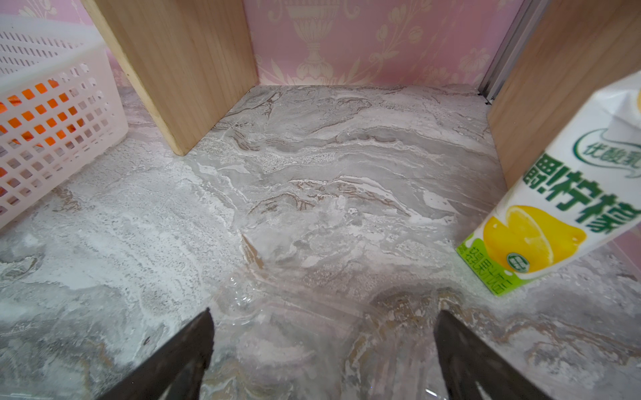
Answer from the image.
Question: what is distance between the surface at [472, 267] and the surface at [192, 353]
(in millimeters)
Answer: 202

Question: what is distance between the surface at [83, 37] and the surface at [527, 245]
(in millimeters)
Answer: 425

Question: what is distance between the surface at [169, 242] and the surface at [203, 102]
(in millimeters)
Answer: 175

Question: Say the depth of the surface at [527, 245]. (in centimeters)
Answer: 14.0

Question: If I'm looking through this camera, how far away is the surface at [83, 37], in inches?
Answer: 9.1

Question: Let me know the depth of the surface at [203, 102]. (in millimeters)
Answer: 290

